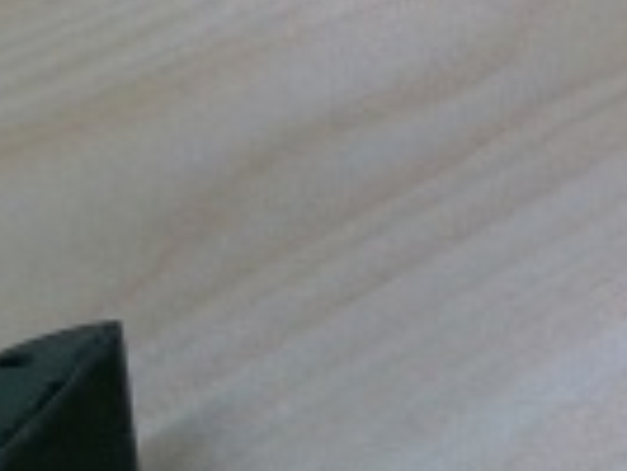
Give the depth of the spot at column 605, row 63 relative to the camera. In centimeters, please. 13.3 cm.
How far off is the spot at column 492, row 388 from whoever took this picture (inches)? 4.3 in.
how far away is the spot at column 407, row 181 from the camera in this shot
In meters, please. 0.126 m.
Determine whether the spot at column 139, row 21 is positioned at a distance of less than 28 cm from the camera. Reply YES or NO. YES.
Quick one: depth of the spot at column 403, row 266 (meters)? 0.120 m.
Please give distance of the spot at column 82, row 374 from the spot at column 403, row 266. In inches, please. 1.9 in.
